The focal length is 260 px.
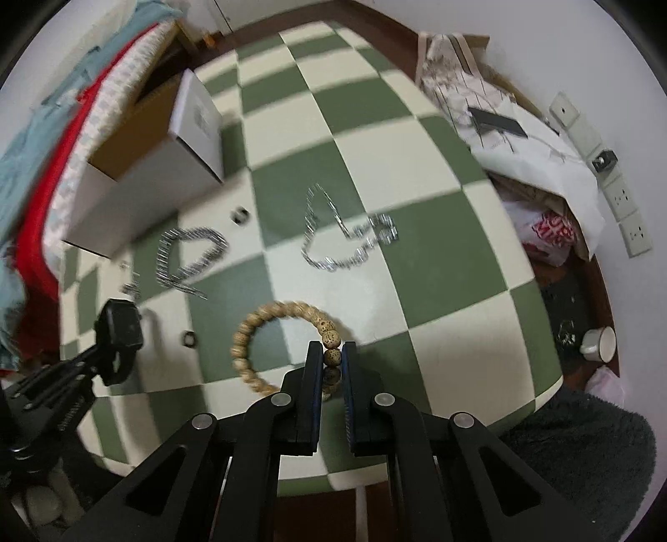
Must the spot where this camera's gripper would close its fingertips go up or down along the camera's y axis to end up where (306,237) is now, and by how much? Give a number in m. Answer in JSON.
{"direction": "up", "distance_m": 0.068}

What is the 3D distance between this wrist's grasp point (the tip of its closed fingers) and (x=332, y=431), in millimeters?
60

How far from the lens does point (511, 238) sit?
150mm

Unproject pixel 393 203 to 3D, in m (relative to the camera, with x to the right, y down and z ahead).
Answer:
(0.043, -0.055, 0.169)

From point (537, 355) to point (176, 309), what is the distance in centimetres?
27.4

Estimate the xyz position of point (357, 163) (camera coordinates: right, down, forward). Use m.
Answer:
(0.019, -0.091, 0.180)

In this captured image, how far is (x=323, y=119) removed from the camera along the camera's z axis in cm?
19.7

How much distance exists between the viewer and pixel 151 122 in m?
0.193

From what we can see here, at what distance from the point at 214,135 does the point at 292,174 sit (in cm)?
10.3

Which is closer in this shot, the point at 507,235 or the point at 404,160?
the point at 507,235

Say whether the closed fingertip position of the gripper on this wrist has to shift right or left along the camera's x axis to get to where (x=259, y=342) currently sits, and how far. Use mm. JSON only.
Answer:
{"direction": "left", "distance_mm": 50}

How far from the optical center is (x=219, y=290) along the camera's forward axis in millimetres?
178

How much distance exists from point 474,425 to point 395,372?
9.0 centimetres

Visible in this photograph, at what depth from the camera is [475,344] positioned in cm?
14.1

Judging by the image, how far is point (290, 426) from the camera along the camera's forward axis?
0.225 ft

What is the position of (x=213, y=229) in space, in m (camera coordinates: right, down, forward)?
(-0.096, -0.044, 0.190)

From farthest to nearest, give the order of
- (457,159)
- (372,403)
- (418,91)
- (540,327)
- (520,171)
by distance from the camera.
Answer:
(520,171) → (418,91) → (457,159) → (540,327) → (372,403)

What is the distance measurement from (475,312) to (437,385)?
5.2cm

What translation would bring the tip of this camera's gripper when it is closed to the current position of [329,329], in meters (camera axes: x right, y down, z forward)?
(-0.003, -0.010, 0.015)

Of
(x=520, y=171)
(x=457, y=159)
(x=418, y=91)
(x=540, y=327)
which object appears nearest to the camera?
(x=540, y=327)

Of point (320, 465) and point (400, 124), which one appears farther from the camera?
point (400, 124)

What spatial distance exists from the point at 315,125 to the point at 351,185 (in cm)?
7.6

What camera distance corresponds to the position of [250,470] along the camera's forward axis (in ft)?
0.152

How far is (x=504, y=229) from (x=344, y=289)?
4.87 inches

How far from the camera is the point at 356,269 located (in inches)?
6.45

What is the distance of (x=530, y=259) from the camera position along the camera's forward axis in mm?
538

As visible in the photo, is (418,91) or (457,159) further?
(418,91)
